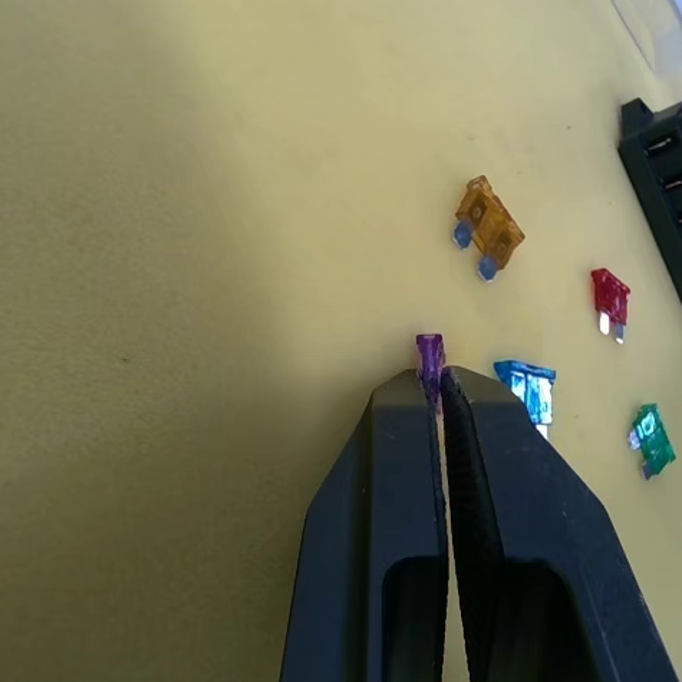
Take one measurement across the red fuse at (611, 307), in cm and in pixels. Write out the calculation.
Real span ≈ 2.1 cm
Opposite edges: (608, 271), (615, 341)
Span in pixels = √((615 − 608)² + (341 − 271)²) = 70 px
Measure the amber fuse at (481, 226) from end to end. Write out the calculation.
Real span ≈ 1.8 cm
Opposite edges: (462, 196), (506, 263)
Span in pixels = √((506 − 462)² + (263 − 196)²) = 80 px
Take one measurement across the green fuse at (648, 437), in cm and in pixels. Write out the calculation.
Real span ≈ 1.9 cm
Opposite edges: (638, 409), (661, 471)
Span in pixels = √((661 − 638)² + (471 − 409)²) = 66 px
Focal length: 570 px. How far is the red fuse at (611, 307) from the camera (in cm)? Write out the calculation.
Depth = focal length × real span / span in pixels = 570 × 2.1 / 70 = 17.1 cm
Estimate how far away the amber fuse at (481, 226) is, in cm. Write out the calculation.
Depth = focal length × real span / span in pixels = 570 × 1.8 / 80 = 12.8 cm
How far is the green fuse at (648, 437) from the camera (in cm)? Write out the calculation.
Depth = focal length × real span / span in pixels = 570 × 1.9 / 66 = 16.4 cm
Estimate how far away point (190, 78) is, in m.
0.085
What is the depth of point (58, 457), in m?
0.062
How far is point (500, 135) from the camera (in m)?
0.150
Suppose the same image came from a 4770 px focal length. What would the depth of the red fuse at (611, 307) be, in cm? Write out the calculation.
Depth = focal length × real span / span in pixels = 4770 × 2.1 / 70 = 143.1 cm
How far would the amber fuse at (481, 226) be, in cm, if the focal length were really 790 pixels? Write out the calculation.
Depth = focal length × real span / span in pixels = 790 × 1.8 / 80 = 17.8 cm
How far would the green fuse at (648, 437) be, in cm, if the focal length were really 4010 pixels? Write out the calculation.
Depth = focal length × real span / span in pixels = 4010 × 1.9 / 66 = 115.4 cm
